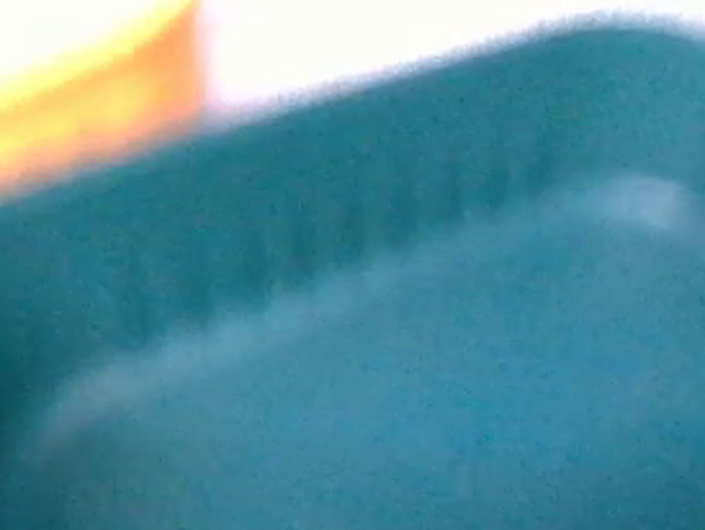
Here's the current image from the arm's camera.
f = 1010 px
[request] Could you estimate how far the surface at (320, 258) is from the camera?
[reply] Somewhere near 288 millimeters.
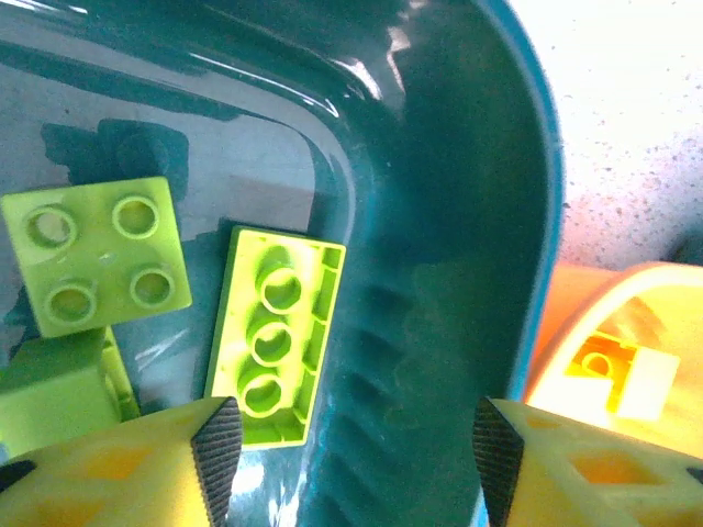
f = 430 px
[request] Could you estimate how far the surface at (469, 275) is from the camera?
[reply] Somewhere near 111 millimeters.
